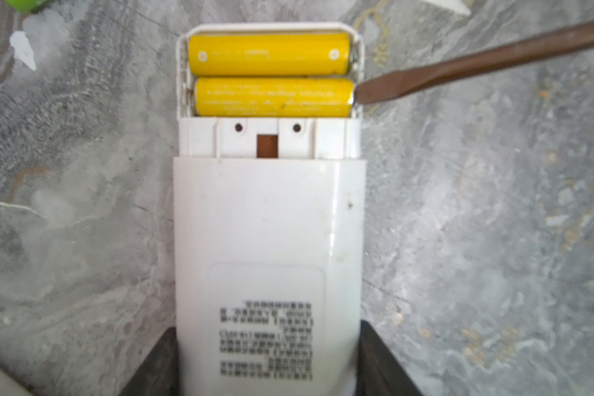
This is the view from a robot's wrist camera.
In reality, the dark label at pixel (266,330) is 2.5 cm wide.
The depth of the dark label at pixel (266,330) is 8.1 cm.
